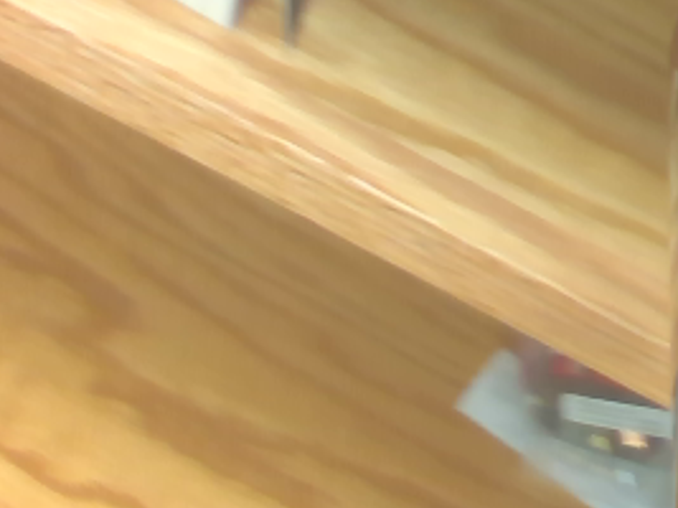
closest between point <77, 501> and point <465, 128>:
point <465, 128>
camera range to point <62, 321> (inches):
27
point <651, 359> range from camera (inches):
13
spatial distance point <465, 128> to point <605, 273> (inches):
2
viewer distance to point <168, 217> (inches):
29
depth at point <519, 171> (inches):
14
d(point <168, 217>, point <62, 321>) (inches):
3
